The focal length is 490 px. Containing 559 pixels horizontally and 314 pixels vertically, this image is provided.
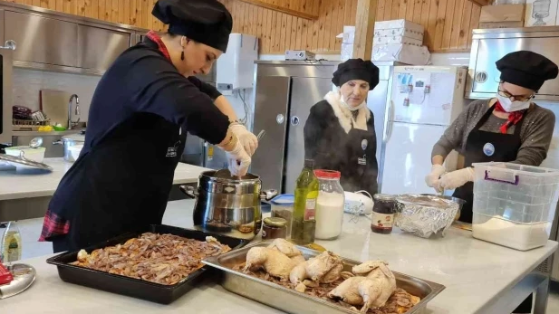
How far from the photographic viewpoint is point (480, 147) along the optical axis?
2.64m

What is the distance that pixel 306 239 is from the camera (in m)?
1.61

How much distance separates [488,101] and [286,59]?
3001 millimetres

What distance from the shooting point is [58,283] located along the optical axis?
1.13m

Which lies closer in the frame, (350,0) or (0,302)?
(0,302)

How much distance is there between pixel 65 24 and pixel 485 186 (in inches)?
178

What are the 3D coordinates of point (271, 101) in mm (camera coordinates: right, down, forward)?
(-92, -615, 5449)

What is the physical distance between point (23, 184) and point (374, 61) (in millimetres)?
3370

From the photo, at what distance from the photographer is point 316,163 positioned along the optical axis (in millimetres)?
2850

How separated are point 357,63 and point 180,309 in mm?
2085

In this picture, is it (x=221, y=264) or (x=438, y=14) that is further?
(x=438, y=14)

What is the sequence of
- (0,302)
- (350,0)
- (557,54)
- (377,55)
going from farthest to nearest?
(350,0) > (377,55) > (557,54) > (0,302)

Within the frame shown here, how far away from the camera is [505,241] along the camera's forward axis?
1.79 meters

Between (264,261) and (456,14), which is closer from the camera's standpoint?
(264,261)

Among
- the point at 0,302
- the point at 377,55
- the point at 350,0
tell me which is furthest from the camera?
the point at 350,0

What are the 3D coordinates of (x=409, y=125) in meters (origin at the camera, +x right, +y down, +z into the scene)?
(1.16, -0.28, 4.38)

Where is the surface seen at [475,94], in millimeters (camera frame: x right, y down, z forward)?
(1694, -540, 4294)

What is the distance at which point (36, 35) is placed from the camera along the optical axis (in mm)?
4767

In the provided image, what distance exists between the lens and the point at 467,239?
1.87m

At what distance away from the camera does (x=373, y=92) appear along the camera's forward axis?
4688mm

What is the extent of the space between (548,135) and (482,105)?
1.22 ft

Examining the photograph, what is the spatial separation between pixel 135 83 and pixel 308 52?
416cm

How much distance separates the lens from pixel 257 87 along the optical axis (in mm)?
5553
